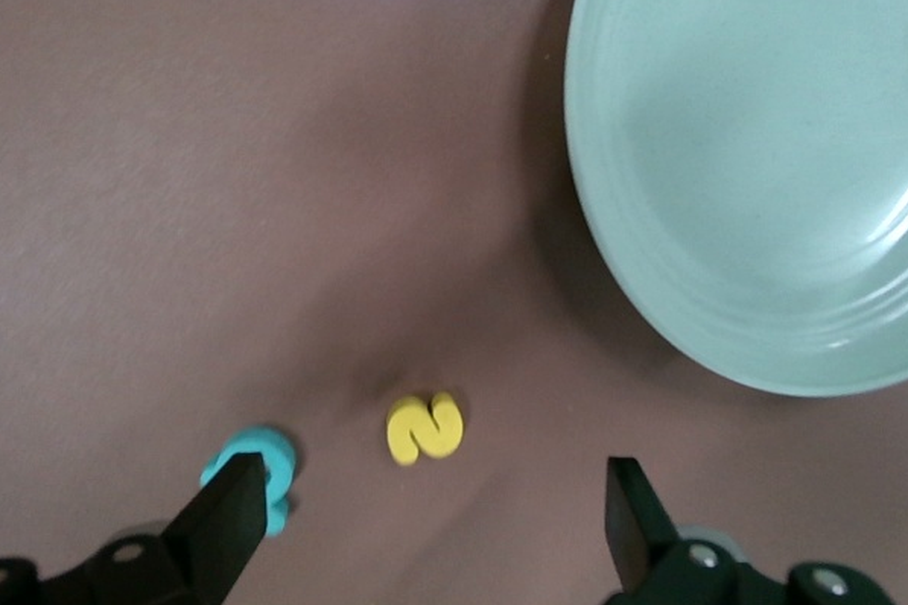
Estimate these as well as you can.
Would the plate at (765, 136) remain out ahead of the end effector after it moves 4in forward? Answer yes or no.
No.
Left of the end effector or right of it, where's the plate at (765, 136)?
Right.
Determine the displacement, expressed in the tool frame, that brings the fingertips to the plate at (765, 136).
Right 4.3in, then up 3.8in, then forward 1.8in.
